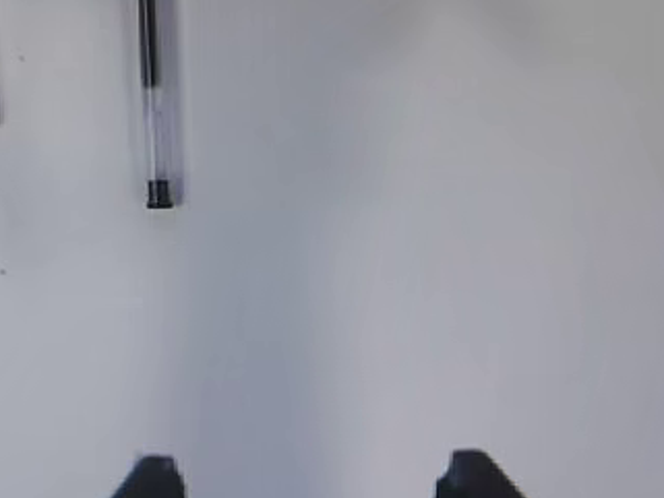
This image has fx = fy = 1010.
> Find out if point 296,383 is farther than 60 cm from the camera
no
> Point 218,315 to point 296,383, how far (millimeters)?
Around 33 mm, point to point.
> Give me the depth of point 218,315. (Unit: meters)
It's about 0.317 m away.
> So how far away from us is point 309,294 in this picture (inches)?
Roughly 12.4 in.
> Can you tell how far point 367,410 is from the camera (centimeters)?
Depth: 31.8 cm.
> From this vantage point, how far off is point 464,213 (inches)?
Roughly 12.3 in from the viewpoint.
